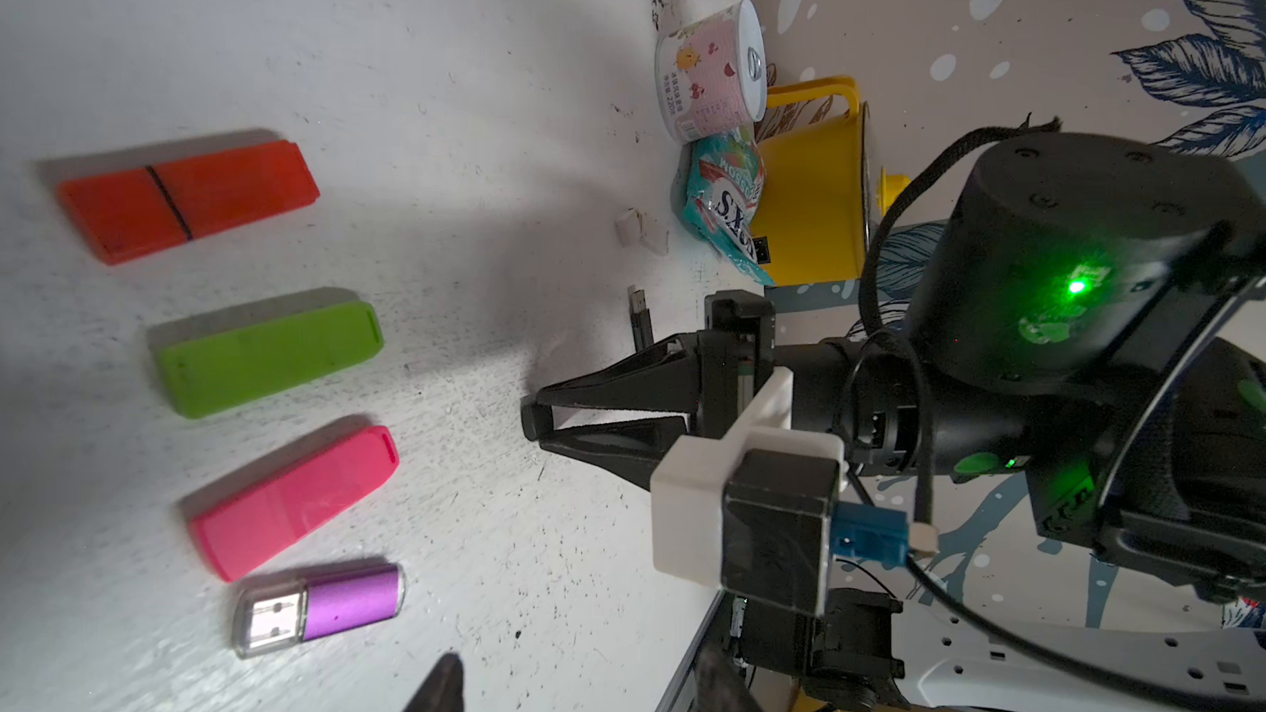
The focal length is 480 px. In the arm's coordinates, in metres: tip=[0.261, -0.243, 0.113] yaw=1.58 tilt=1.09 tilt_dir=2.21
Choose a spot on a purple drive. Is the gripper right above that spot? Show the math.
Purple drive: pixel (340, 601)
Where the gripper would land: (326, 594)
Error right in the image ≈ 0.004 m
Error up in the image ≈ -0.003 m
Image right, in the arm's axes = (cos(yaw), sin(yaw)) = (cos(1.58), sin(1.58)) = (-0.009, 1.000)
Image up, in the arm's axes = (-sin(yaw), cos(yaw)) = (-1.000, -0.009)
Move = error right × image right + error up × image up = 0.004 × (-0.009, 1.000) + (-0.003) × (-1.000, -0.009) = (0.003, 0.004) m
New position = tip + move = (0.261, -0.243) + (0.003, 0.004) = (0.264, -0.239) m
Distance to move = √(0.003² + 0.004²) = 0.005 m
Lined up (within 0.02 m)? 0.005 < 0.02, so yes
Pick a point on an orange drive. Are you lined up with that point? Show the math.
Orange drive: pixel (189, 202)
Where the gripper would land: (326, 594)
Error right in the image ≈ -0.040 m
Error up in the image ≈ 0.096 m
Image right, in the arm's axes = (cos(yaw), sin(yaw)) = (cos(1.58), sin(1.58)) = (-0.009, 1.000)
Image up, in the arm's axes = (-sin(yaw), cos(yaw)) = (-1.000, -0.009)
Move = error right × image right + error up × image up = -0.040 × (-0.009, 1.000) + 0.096 × (-1.000, -0.009) = (-0.096, -0.041) m
New position = tip + move = (0.261, -0.243) + (-0.096, -0.041) = (0.165, -0.284) m
Distance to move = √((-0.096)² + (-0.041)²) = 0.104 m
Lined up (within 0.02 m)? 0.104 ≥ 0.02, so no
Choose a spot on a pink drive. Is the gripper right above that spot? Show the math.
Pink drive: pixel (297, 499)
Where the gripper would land: (326, 594)
Error right in the image ≈ -0.011 m
Error up in the image ≈ 0.027 m
Image right, in the arm's axes = (cos(yaw), sin(yaw)) = (cos(1.58), sin(1.58)) = (-0.009, 1.000)
Image up, in the arm's axes = (-sin(yaw), cos(yaw)) = (-1.000, -0.009)
Move = error right × image right + error up × image up = -0.011 × (-0.009, 1.000) + 0.027 × (-1.000, -0.009) = (-0.027, -0.011) m
New position = tip + move = (0.261, -0.243) + (-0.027, -0.011) = (0.234, -0.254) m
Distance to move = √((-0.027)² + (-0.011)²) = 0.029 m
Lined up (within 0.02 m)? 0.029 ≥ 0.02, so no
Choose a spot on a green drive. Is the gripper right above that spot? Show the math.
Green drive: pixel (267, 356)
Where the gripper would land: (326, 594)
Error right in the image ≈ -0.020 m
Error up in the image ≈ 0.064 m
Image right, in the arm's axes = (cos(yaw), sin(yaw)) = (cos(1.58), sin(1.58)) = (-0.009, 1.000)
Image up, in the arm's axes = (-sin(yaw), cos(yaw)) = (-1.000, -0.009)
Move = error right × image right + error up × image up = -0.020 × (-0.009, 1.000) + 0.064 × (-1.000, -0.009) = (-0.064, -0.021) m
New position = tip + move = (0.261, -0.243) + (-0.064, -0.021) = (0.197, -0.264) m
Distance to move = √((-0.064)² + (-0.021)²) = 0.067 m
Lined up (within 0.02 m)? 0.067 ≥ 0.02, so no
